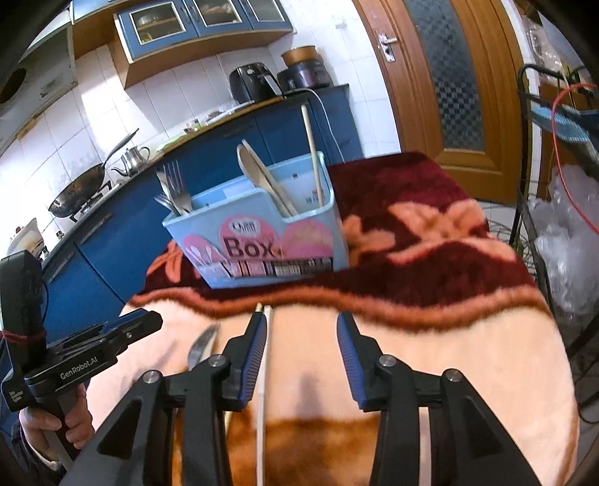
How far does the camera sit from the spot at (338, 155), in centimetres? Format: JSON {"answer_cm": 128.3}
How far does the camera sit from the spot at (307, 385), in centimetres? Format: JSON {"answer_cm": 15.4}
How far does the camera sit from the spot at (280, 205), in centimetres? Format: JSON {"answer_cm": 24.1}
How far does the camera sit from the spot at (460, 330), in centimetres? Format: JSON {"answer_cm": 13.8}
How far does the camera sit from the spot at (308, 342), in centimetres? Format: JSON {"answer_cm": 18.2}
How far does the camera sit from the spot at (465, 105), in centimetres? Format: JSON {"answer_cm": 75.9}
